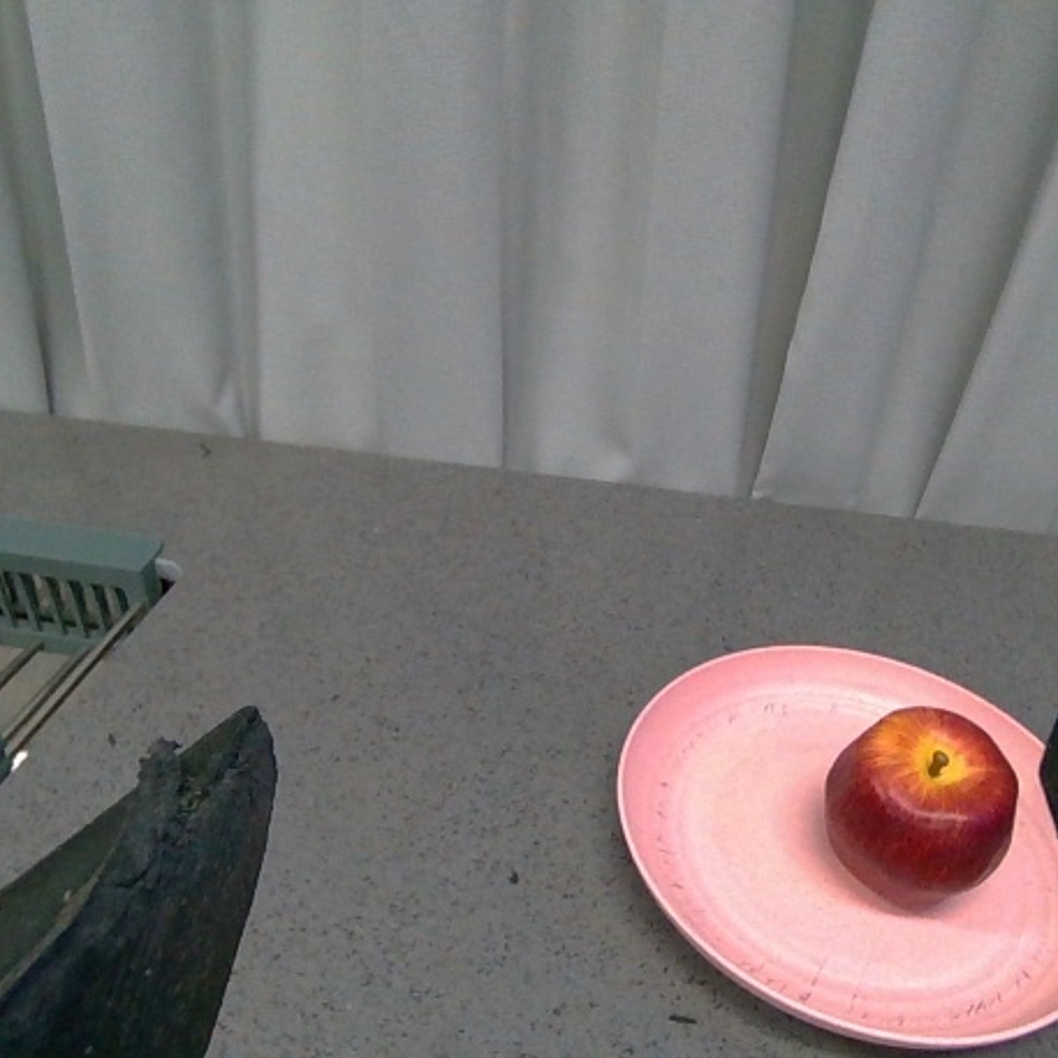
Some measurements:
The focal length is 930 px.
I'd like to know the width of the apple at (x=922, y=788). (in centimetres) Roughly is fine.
8 centimetres
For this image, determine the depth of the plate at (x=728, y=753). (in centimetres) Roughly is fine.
48 centimetres
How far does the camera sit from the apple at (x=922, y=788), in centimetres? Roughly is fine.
38 centimetres
